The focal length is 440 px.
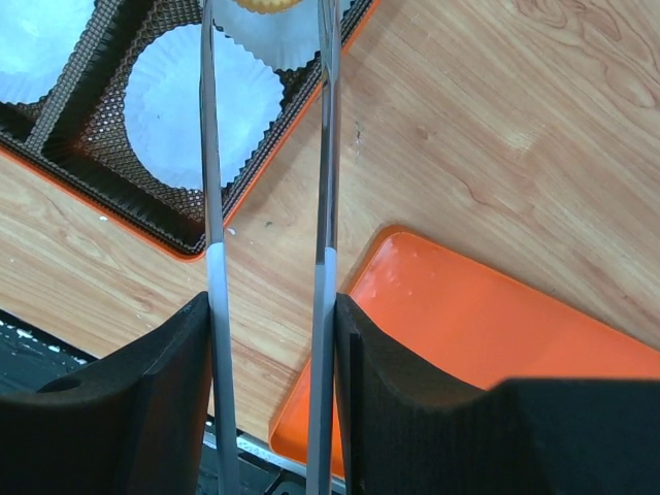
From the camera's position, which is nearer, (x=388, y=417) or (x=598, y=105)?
(x=388, y=417)

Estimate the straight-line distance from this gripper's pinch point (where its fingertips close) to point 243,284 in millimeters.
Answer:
167

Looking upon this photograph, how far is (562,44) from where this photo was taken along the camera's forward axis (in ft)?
0.940

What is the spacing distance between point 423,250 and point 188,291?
6.58 inches

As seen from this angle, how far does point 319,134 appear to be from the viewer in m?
0.283

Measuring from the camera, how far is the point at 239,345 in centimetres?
32.4

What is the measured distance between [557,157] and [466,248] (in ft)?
0.276

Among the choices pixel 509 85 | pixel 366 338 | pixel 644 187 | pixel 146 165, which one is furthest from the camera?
pixel 644 187

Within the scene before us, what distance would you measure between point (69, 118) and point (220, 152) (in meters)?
0.083

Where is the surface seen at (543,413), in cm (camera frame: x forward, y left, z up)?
(3.5, -1.6, -1.2)

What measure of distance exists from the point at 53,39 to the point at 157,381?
23.8 cm

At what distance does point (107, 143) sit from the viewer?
256 millimetres

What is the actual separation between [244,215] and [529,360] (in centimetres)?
24.8

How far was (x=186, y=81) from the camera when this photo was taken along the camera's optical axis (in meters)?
0.251

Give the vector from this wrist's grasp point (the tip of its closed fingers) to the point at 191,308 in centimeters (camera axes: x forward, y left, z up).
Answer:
(-2.6, 2.1, 0.1)

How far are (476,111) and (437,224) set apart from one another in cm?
7.7

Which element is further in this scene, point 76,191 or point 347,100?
point 347,100

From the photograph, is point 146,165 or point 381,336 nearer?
point 381,336

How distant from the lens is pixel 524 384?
0.122ft

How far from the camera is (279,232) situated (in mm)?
301

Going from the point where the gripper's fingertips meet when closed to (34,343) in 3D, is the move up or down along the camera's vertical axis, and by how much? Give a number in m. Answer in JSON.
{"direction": "down", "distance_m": 0.051}

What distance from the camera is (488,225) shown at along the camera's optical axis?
0.320m

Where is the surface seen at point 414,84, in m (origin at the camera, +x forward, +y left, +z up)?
(0.282, -0.052, 0.103)

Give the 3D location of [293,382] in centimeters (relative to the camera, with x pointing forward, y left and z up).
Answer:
(34.0, 2.9, -10.3)

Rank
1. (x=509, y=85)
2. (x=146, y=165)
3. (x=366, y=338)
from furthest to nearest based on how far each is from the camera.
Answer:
(x=509, y=85) > (x=146, y=165) > (x=366, y=338)

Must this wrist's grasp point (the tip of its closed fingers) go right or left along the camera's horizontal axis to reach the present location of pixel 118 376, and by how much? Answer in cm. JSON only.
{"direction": "left", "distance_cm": 1.9}

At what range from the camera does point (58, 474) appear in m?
0.052
